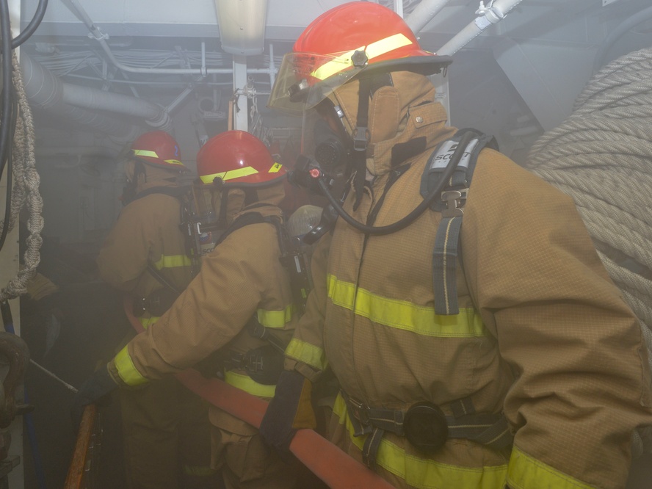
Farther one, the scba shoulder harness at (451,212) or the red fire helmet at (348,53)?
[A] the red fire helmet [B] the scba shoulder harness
A

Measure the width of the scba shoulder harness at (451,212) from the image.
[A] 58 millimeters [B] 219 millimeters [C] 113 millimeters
A

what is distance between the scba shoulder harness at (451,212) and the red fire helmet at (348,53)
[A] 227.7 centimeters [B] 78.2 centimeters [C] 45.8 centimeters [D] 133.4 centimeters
C

